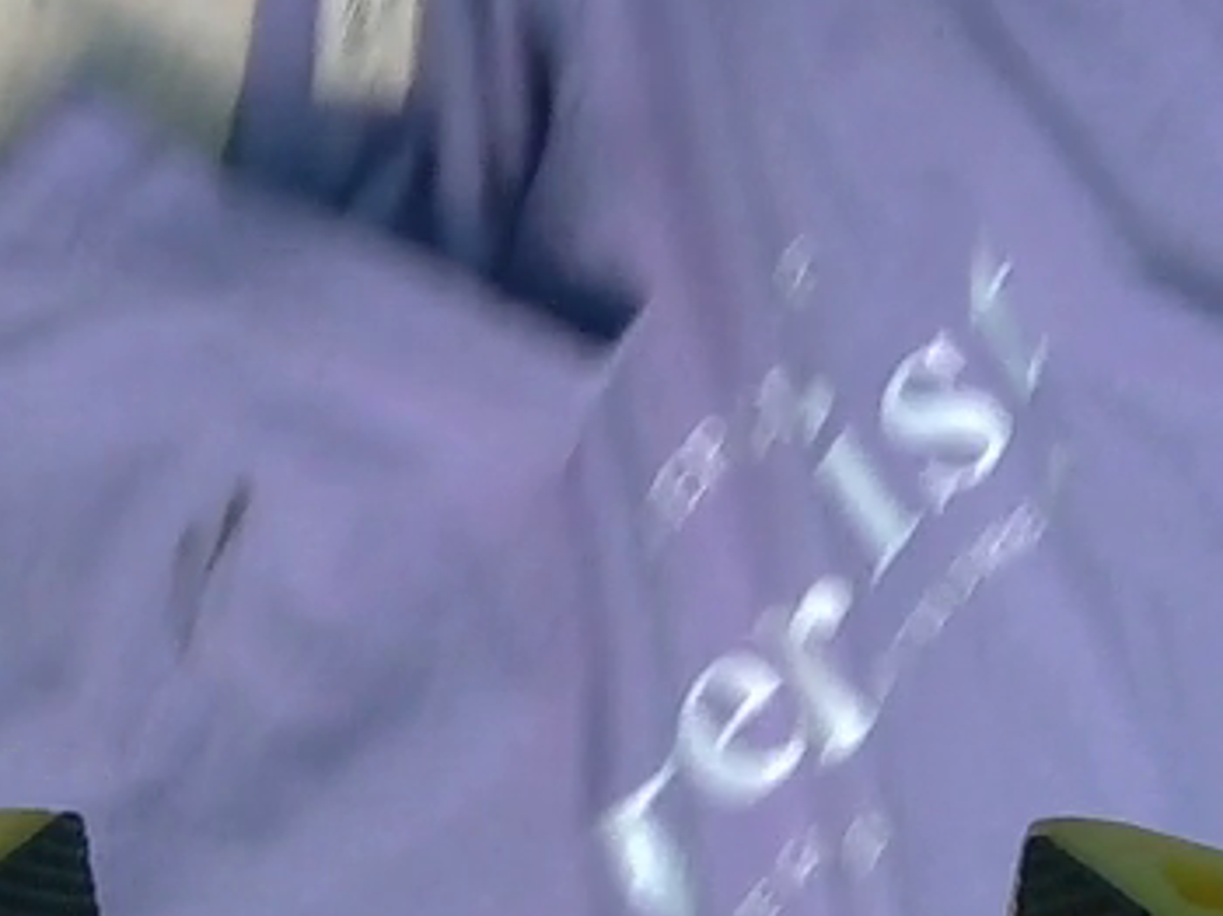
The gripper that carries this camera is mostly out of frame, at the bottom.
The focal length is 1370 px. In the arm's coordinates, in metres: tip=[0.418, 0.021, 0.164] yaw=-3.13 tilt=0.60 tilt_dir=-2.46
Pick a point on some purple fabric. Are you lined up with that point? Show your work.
Purple fabric: pixel (899, 372)
Where the gripper would land, going straight down: (122, 500)
Offset right in the image ≈ 0.165 m
Offset up in the image ≈ 0.014 m
Image right, in the arm's axes = (cos(yaw), sin(yaw)) = (cos(-3.13), sin(-3.13)) = (-1.000, -0.012)
Image up, in the arm's axes = (-sin(yaw), cos(yaw)) = (0.012, -1.000)
Move = offset right × image right + offset up × image up = 0.165 × (-1.000, -0.012) + 0.014 × (0.012, -1.000) = (-0.165, -0.016) m
New position = tip + move = (0.418, 0.021) + (-0.165, -0.016) = (0.253, 0.005) m
Distance to move = √((-0.165)² + (-0.016)²) = 0.166 m
Lined up (within 0.02 m)? 0.166 ≥ 0.02, so no
